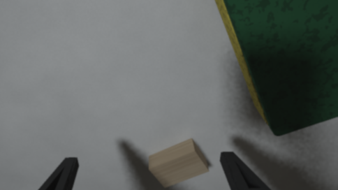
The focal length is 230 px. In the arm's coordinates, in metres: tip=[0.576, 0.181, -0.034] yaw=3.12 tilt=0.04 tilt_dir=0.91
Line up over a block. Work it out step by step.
Block: pixel (178, 163)
Spot straight below the gripper: (148, 107)
Gap right in the image ≈ 0.018 m
Gap up in the image ≈ -0.036 m
Image right, in the arm's axes = (cos(yaw), sin(yaw)) = (cos(3.12), sin(3.12)) = (-1.000, 0.022)
Image up, in the arm's axes = (-sin(yaw), cos(yaw)) = (-0.022, -1.000)
Move = gap right × image right + gap up × image up = 0.018 × (-1.000, 0.022) + (-0.036) × (-0.022, -1.000) = (-0.017, 0.036) m
New position = tip + move = (0.576, 0.181) + (-0.017, 0.036) = (0.559, 0.217) m
Length of the move = √((-0.017)² + 0.036²) = 0.040 m
Lined up to begin with (within 0.02 m)? 0.040 ≥ 0.02, so no
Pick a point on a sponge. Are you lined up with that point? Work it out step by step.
Sponge: pixel (285, 21)
Spot straight below the gripper: (148, 107)
Gap right in the image ≈ 0.054 m
Gap up in the image ≈ 0.059 m
Image right, in the arm's axes = (cos(yaw), sin(yaw)) = (cos(3.12), sin(3.12)) = (-1.000, 0.022)
Image up, in the arm's axes = (-sin(yaw), cos(yaw)) = (-0.022, -1.000)
Move = gap right × image right + gap up × image up = 0.054 × (-1.000, 0.022) + 0.059 × (-0.022, -1.000) = (-0.055, -0.058) m
New position = tip + move = (0.576, 0.181) + (-0.055, -0.058) = (0.521, 0.123) m
Length of the move = √((-0.055)² + (-0.058)²) = 0.080 m
Lined up (within 0.02 m)? 0.080 ≥ 0.02, so no
